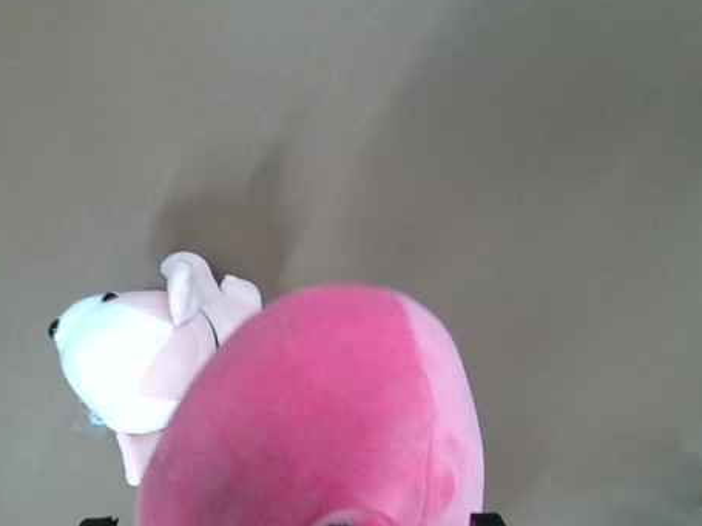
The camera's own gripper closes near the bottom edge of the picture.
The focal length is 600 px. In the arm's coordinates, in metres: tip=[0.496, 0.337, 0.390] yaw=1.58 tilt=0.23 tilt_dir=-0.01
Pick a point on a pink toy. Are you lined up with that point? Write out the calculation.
Pink toy: pixel (309, 495)
Where the gripper would land: (293, 521)
Gap right in the image: about 0.004 m
Gap up in the image: about 0.004 m
Image right, in the arm's axes = (cos(yaw), sin(yaw)) = (cos(1.58), sin(1.58)) = (-0.009, 1.000)
Image up, in the arm's axes = (-sin(yaw), cos(yaw)) = (-1.000, -0.009)
Move = gap right * image right + gap up * image up = 0.004 * (-0.009, 1.000) + 0.004 * (-1.000, -0.009) = (-0.004, 0.004) m
Target = tip + move = (0.496, 0.337) + (-0.004, 0.004) = (0.492, 0.341) m
Distance to move = sqrt((-0.004)^2 + 0.004^2) = 0.006 m
Lined up (within 0.02 m)? 0.006 < 0.02, so yes
